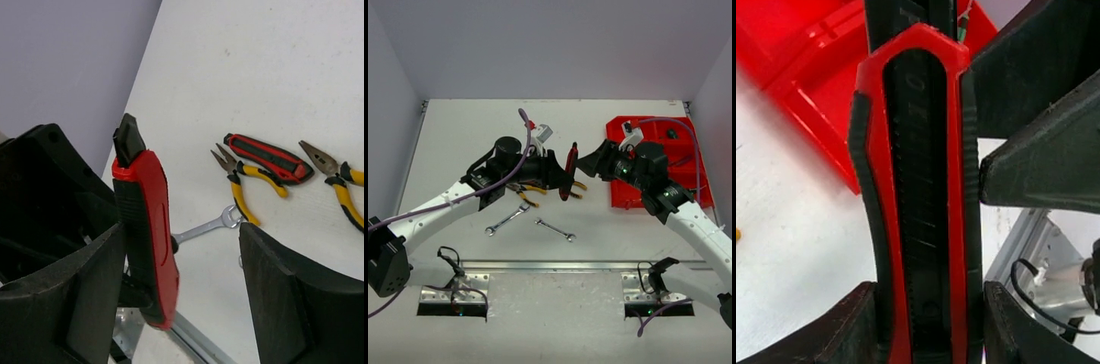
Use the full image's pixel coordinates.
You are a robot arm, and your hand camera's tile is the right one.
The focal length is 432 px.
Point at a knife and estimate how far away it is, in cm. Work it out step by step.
Location: (920, 228)
Edges: (863, 201), (978, 197)
Span in the image = √((978 − 863)² + (201 − 197)²) = 115 px
Real span ≈ 3.1 cm
Depth = focal length × real span / span in the image = 432 × 3.1 / 115 = 11.6 cm
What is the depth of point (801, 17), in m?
0.436
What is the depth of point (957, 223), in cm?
11.4
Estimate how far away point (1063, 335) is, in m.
0.542
